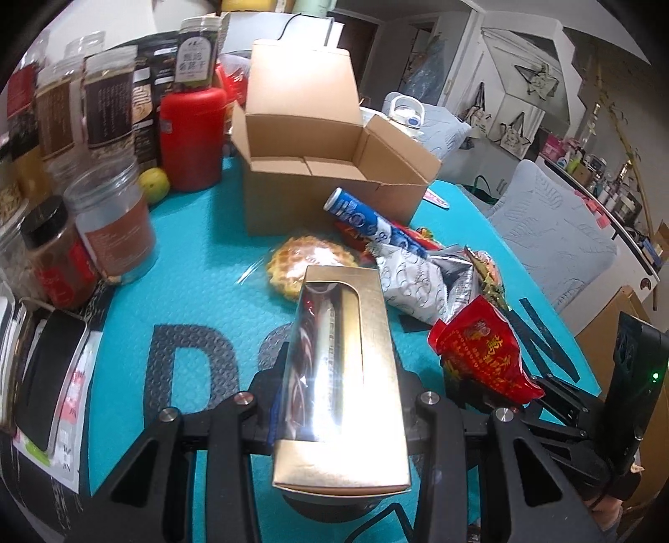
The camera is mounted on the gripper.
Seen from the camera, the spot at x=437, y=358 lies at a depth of 0.234 m.
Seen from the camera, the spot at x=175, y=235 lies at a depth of 0.263 m.
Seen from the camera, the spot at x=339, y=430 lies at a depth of 0.062 m.
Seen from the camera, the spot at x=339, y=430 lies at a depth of 0.062 m.
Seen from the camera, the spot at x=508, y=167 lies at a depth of 1.715 m.
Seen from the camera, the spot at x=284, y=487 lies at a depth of 0.048 m.
